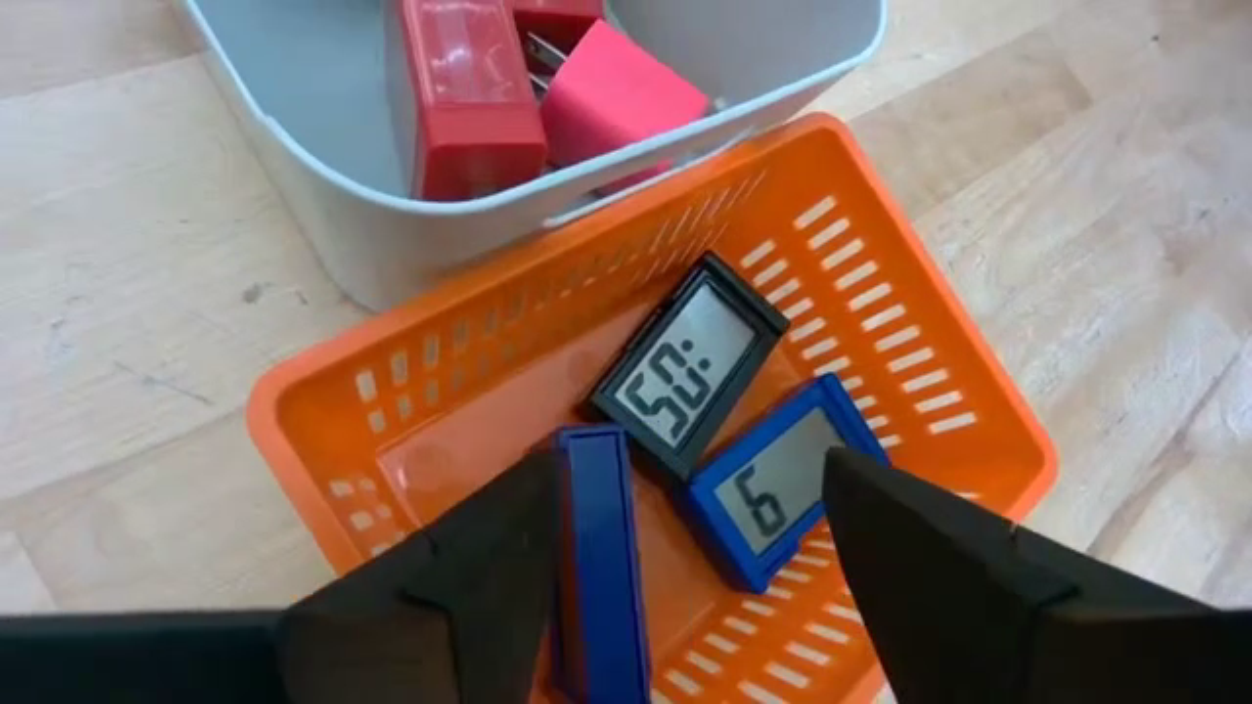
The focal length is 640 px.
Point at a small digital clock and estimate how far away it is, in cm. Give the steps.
Position in the image: (671, 388)
Endpoints: (642, 328), (736, 398)
Size in pixels = √((736 - 642)² + (398 - 328)²) = 117 px
Physical size ≈ 3.5 cm
Depth = focal length × physical size / size in pixels = 640 × 3.5 / 117 = 19.1 cm
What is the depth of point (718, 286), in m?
0.195
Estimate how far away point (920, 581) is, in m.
0.077
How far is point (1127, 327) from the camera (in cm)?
28.2
